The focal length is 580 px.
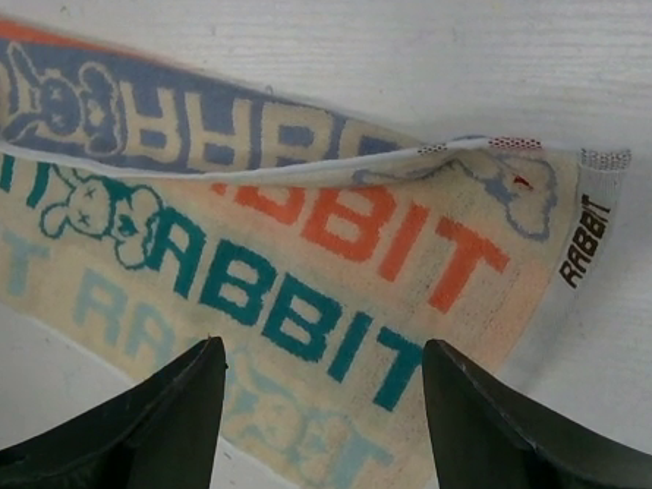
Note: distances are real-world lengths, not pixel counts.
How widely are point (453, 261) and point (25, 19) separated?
0.274 metres

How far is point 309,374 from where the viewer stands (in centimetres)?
30.0

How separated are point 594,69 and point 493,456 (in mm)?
187

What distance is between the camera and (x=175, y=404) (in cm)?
9.7

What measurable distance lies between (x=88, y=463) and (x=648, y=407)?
9.47 inches

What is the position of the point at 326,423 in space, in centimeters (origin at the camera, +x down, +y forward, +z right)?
(9.6, 30.2, 0.0)

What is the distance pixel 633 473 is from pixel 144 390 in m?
0.079

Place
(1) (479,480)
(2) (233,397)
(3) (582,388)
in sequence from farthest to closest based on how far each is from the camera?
(2) (233,397), (3) (582,388), (1) (479,480)

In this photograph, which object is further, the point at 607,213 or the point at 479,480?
the point at 607,213

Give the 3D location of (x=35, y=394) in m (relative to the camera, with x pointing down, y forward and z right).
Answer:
(0.104, 0.390, -0.201)

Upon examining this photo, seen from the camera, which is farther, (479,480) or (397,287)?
(397,287)

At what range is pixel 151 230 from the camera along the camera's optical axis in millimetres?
323

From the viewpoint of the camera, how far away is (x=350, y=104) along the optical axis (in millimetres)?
265

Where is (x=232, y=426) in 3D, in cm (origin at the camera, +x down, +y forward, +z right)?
(10.5, 32.7, -5.4)

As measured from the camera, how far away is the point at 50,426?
392mm

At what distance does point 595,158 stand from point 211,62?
0.182 metres

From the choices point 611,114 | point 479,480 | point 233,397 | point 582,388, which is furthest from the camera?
point 233,397

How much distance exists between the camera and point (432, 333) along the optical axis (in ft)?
0.882

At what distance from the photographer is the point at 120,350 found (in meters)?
0.350

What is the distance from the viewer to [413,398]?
279mm

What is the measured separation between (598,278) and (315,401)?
152 mm

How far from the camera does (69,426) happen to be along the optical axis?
8.6 cm

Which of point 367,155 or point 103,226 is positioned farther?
point 103,226
